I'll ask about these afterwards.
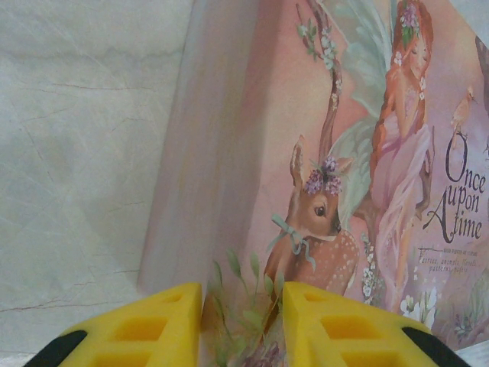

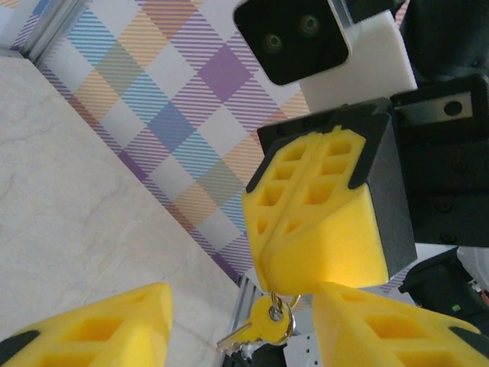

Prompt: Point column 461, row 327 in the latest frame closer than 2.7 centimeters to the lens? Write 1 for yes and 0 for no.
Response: 0

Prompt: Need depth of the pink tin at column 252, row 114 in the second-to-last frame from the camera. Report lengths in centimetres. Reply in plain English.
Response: Roughly 8.8 centimeters from the viewpoint.

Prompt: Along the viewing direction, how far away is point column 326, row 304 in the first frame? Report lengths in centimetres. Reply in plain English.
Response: Approximately 7.4 centimeters.

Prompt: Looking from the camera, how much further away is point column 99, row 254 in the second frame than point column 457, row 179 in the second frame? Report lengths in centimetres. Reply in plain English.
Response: Just about 36.3 centimeters.

